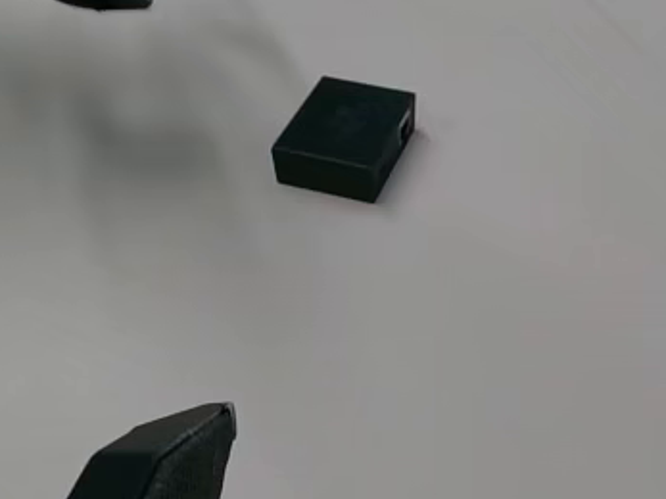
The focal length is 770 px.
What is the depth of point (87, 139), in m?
0.321
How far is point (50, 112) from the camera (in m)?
0.332
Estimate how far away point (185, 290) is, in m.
0.266
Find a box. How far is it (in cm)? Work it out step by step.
Pixel: (344, 139)
Opposite edges: (287, 125), (403, 150)
Size in the image = √((403 - 287)² + (150 - 125)²) = 119 px
Actual size ≈ 4.7 cm
Distance from the camera = focal length · actual size / size in the image = 770 · 4.7 / 119 = 30.4 cm
